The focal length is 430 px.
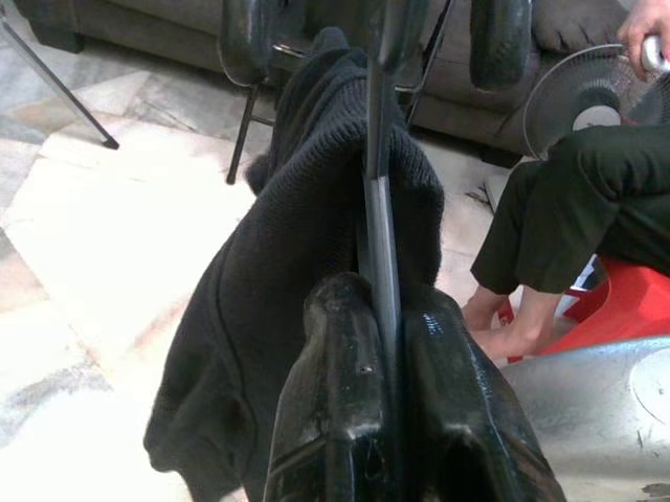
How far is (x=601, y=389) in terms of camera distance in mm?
263

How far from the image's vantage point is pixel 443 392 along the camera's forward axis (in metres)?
0.060

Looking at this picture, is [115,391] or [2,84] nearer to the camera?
[115,391]

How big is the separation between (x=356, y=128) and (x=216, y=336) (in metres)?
0.103

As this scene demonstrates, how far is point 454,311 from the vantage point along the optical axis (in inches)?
3.03

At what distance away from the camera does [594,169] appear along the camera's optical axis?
66.3cm

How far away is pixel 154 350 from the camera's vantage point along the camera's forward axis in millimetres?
827

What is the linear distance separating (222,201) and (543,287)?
2.594ft

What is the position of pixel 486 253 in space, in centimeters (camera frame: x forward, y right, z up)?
(87.0, 29.7, -0.5)

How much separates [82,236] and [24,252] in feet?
0.356

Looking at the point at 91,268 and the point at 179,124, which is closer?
the point at 91,268

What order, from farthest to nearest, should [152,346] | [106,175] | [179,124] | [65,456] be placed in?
[179,124] → [106,175] → [152,346] → [65,456]

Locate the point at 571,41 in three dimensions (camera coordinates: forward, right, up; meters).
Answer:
(1.186, 0.642, 0.587)

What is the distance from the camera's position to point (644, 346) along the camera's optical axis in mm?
266

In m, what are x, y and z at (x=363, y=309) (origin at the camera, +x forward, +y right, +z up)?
(0.075, 0.004, -0.010)

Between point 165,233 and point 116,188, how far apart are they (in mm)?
187

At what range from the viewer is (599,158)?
65.7 cm

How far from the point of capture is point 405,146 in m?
0.093

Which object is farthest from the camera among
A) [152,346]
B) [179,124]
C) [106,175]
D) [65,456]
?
[179,124]

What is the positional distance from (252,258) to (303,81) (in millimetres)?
86

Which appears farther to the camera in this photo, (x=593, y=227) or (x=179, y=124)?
(x=179, y=124)

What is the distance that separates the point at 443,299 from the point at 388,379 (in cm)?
1.9

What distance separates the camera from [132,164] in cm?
111.8
